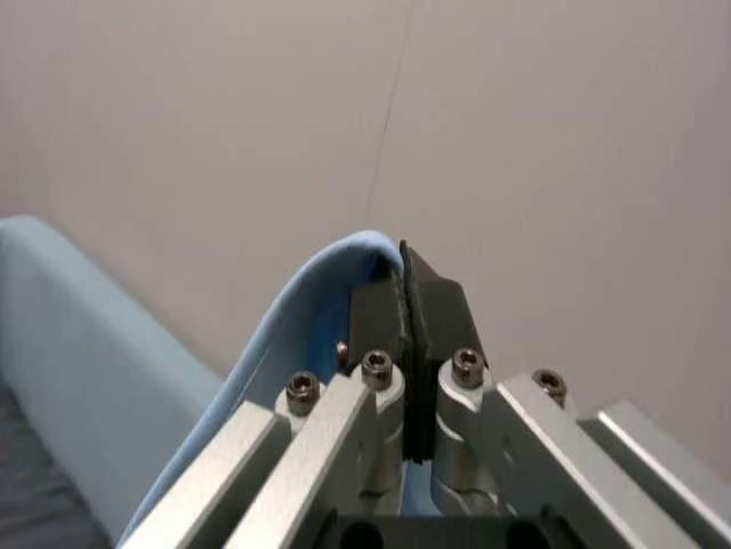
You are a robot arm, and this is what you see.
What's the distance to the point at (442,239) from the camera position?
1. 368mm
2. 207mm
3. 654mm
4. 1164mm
3. 654mm
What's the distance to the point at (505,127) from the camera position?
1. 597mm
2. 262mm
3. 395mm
1. 597mm
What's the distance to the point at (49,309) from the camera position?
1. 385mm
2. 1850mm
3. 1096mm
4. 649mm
3. 1096mm
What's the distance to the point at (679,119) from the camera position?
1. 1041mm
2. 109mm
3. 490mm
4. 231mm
3. 490mm
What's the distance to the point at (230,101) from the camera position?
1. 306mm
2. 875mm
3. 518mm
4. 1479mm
2. 875mm
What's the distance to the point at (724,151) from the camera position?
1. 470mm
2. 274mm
1. 470mm
